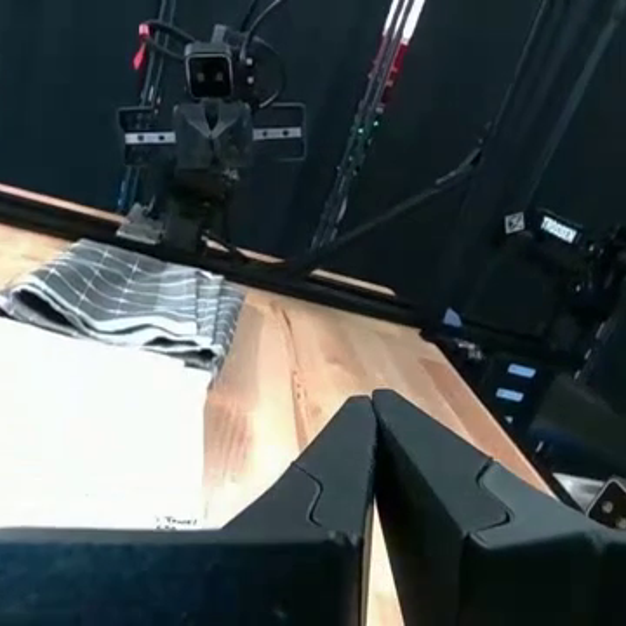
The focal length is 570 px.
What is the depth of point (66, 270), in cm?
53.7
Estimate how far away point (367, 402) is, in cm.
9.9
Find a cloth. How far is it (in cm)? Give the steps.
Location: (113, 296)
Opposite edges: (30, 275), (233, 328)
Size in pixels = sqrt((233 - 30)^2 + (328 - 275)^2) = 210 px
Actual size: about 18.4 cm
Depth = focal length * actual size / size in pixels = 570 * 18.4 / 210 = 49.9 cm
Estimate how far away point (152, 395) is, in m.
0.39
